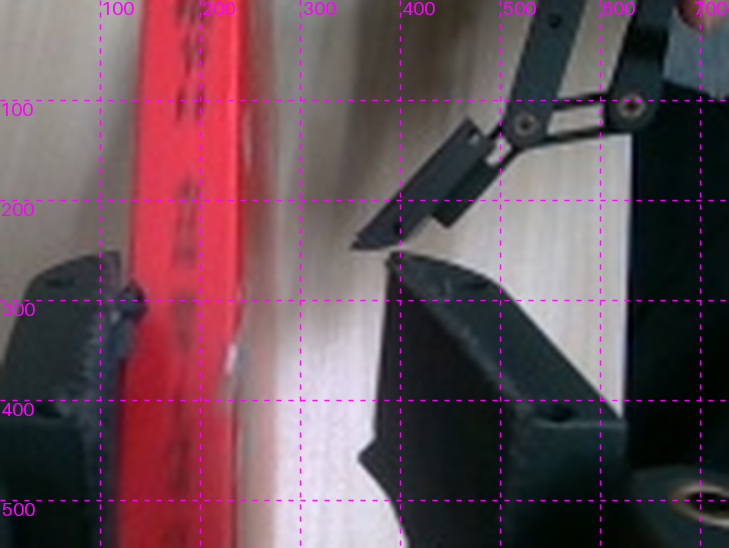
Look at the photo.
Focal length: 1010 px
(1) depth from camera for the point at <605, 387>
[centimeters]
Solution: Around 30.7 cm.
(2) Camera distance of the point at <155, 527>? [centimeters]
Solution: Around 8.7 cm.
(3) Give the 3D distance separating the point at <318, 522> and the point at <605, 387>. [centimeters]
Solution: Around 9.4 cm.
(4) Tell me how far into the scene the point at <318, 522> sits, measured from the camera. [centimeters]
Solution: Around 26.9 cm.
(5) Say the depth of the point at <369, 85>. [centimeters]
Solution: Around 31.6 cm.
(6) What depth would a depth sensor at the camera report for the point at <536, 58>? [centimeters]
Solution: Around 23.3 cm.
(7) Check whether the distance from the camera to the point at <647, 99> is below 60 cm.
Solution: Yes.
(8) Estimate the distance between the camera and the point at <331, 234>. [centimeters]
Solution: Around 29.7 cm.
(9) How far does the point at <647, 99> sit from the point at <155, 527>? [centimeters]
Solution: Around 17.6 cm.
